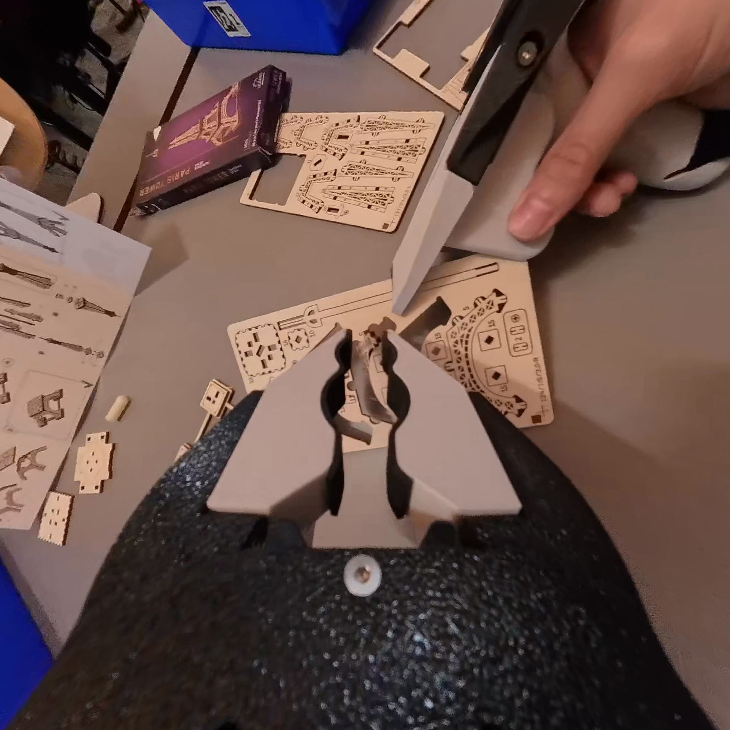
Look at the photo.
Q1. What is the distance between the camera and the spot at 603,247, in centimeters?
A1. That's 16.1 cm.

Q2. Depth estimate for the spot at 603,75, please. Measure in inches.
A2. It's roughly 4.1 in from the lens.

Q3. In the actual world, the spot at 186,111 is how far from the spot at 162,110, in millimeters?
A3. It's about 95 mm.

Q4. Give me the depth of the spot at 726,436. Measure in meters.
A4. 0.130 m from the camera.

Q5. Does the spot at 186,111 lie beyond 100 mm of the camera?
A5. yep

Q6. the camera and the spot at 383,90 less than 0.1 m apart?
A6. nope

